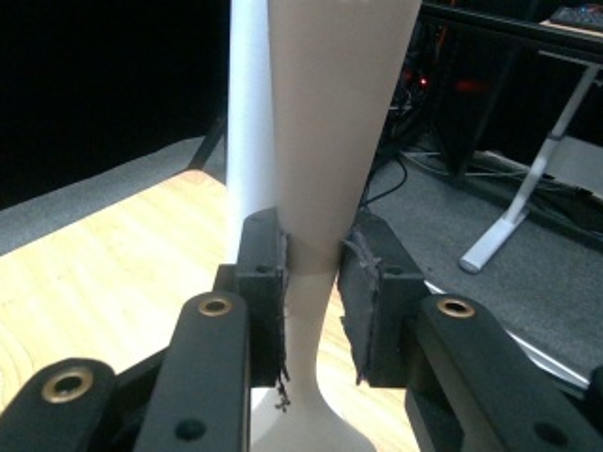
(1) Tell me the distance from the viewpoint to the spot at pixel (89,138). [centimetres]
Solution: 130.8 cm
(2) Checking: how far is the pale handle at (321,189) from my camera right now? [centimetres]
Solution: 8.2 cm
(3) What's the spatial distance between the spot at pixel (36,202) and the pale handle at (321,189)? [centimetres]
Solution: 155.3 cm
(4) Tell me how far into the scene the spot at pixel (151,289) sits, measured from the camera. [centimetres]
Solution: 46.8 cm
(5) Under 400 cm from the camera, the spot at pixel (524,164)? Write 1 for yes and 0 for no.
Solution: 1
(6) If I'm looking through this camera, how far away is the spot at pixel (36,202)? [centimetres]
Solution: 133.6 cm
